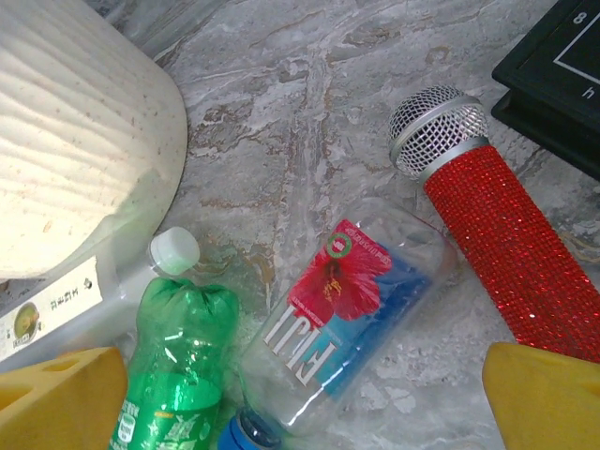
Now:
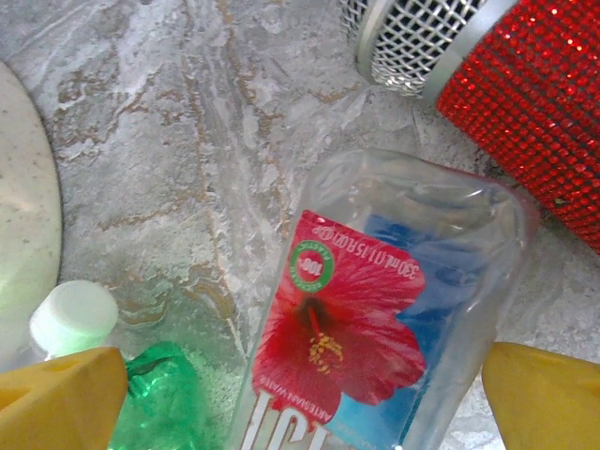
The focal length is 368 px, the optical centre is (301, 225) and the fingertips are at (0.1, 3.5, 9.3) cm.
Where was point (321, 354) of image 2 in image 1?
[329, 290]
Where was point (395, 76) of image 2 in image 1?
[406, 168]
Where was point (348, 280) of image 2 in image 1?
[354, 256]
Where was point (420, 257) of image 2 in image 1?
[392, 255]
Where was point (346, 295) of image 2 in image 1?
[352, 263]
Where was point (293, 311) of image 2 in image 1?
[322, 266]
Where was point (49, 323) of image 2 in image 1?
[164, 245]
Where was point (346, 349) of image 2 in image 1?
[343, 290]
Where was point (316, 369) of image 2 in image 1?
[324, 298]
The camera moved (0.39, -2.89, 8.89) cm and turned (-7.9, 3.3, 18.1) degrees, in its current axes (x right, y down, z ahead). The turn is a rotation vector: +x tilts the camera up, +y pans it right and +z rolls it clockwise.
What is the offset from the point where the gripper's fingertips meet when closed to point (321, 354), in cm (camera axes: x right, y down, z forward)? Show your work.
Match in image 1: (329, 290)
Lens distortion: small
Corrected for the turn = (329, 290) rotated by (7.9, -3.3, -18.1) degrees = (318, 231)
Parallax in y = 231 − 354 = -123 px
Pixels from centre = 231 − 225 = 6 px
Depth = (focal length × move down − pixels from centre × move ahead) ÷ parallax = (368 × (-2.89) − 6 × 8.89) ÷ (-123) = (-1063.52 − 53.34) ÷ (-123) = -1116.86 ÷ (-123) = 9.1 cm
Right of the camera = (x − centre x) × depth ÷ focal length = (321 − 301) × 9.1 ÷ 368 = 0.5 cm
Down from the camera = (y − centre y) × depth ÷ focal length = (354 − 225) × 9.1 ÷ 368 = 3.2 cm
Offset = (right, down, depth) − fingertips = (0.5, 3.2, 9.1) − (0.1, 3.5, 9.3) = (0.4, -0.3, -0.2) cm
Between the fingers? yes
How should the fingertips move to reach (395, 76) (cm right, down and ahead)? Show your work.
Match in image 1: (406, 168)
Lens distortion: small
Corrected for the turn = (406, 168) rotated by (7.9, -3.3, -18.1) degrees = (356, 89)
Parallax in x = 356 − 395 = -39 px
Pixels from centre = 356 − 301 = 55 px
Depth = (focal length × move right − pixels from centre × move ahead) ÷ parallax = (368 × 0.39 − 55 × 8.89) ÷ (-39) = (143.52 − 488.95) ÷ (-39) = -345.43 ÷ (-39) = 8.9 cm
Right of the camera = (x − centre x) × depth ÷ focal length = (395 − 301) × 8.9 ÷ 368 = 2.3 cm
Down from the camera = (y − centre y) × depth ÷ focal length = (76 − 225) × 8.9 ÷ 368 = -3.6 cm
Offset = (right, down, depth) − fingertips = (2.3, -3.6, 8.9) − (0.1, 3.5, 9.3) = (2.2, -7.1, -0.4) cm
Between the fingers? no
